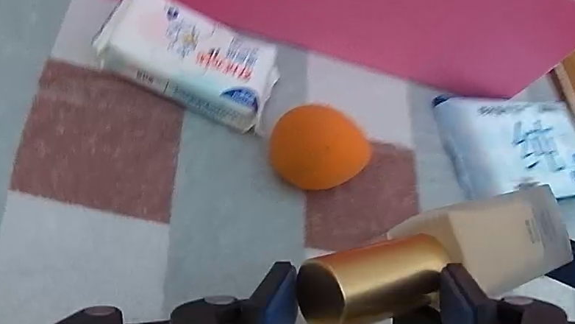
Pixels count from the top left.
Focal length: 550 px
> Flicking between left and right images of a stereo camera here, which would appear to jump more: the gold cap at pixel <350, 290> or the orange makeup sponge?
the gold cap
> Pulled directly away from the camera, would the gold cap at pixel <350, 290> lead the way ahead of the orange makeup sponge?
no
